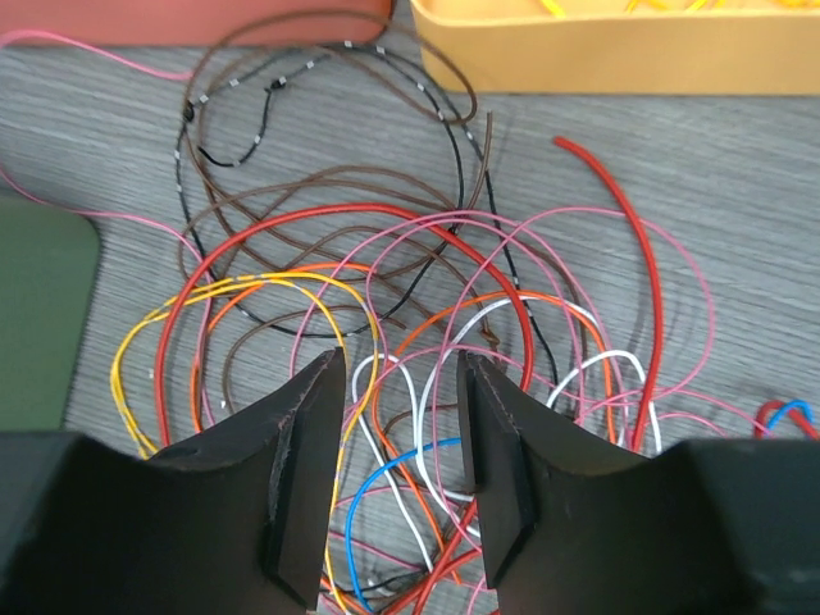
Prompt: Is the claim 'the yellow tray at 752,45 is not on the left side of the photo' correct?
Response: yes

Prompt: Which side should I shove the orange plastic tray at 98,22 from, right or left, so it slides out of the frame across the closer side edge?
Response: right

